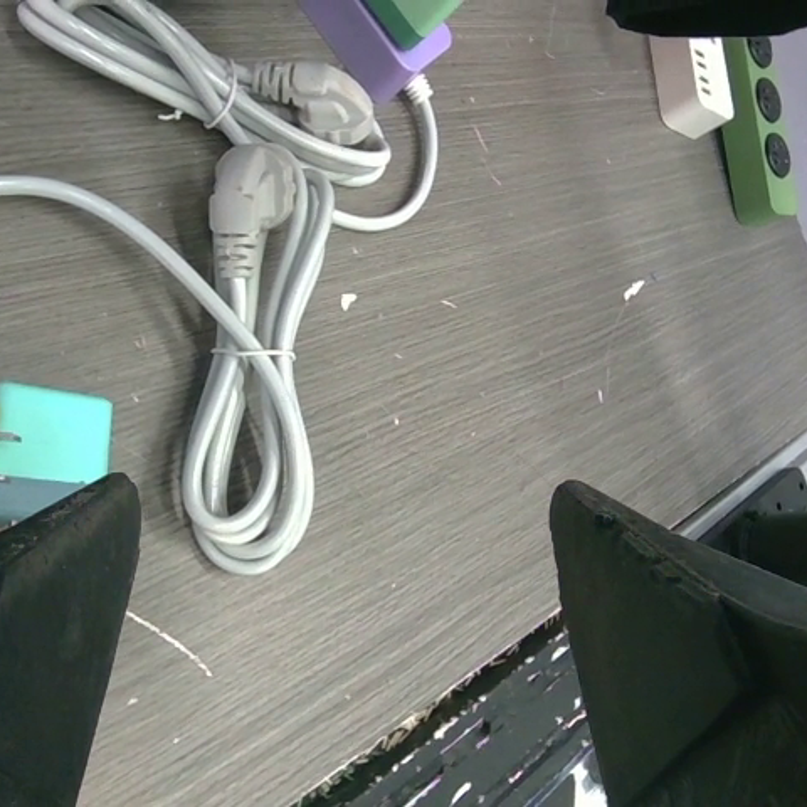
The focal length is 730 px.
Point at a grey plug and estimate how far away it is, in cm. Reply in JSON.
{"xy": [308, 84], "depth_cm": 30.9}
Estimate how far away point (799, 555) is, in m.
0.437
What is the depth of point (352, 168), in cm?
32.3
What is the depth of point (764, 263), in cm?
59.4
